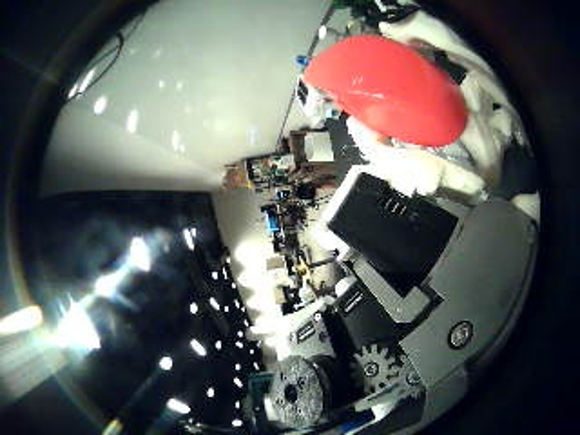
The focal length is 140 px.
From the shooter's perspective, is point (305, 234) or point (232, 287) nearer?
point (305, 234)

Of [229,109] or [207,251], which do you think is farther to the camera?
[207,251]

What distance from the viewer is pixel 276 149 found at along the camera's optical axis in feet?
6.74

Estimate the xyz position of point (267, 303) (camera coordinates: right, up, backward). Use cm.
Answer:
(-118.2, -482.4, -661.6)

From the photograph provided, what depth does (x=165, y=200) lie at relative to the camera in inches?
129.88

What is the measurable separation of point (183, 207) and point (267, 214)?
10.300ft

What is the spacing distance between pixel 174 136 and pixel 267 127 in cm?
96.4

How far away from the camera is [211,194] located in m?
6.13

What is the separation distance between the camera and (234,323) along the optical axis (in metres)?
5.16

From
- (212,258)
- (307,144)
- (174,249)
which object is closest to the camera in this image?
(307,144)

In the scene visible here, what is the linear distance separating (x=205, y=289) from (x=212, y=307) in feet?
2.39

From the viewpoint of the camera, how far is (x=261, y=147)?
187.3 cm

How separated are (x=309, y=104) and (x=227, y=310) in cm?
718.9

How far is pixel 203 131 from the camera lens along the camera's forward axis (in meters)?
1.08

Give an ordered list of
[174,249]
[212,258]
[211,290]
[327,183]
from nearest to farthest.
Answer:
[327,183], [174,249], [211,290], [212,258]

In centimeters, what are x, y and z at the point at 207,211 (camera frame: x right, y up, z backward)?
(-370.9, 17.3, -568.4)

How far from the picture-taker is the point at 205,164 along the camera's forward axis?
81.18 inches

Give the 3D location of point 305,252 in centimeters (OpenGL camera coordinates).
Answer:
(61.9, -144.0, -508.8)

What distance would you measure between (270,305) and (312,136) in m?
7.97

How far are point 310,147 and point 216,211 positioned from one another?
6225mm

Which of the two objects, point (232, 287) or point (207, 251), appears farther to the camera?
point (232, 287)

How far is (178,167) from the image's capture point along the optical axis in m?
1.84

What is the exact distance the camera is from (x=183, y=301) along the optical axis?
2.98m
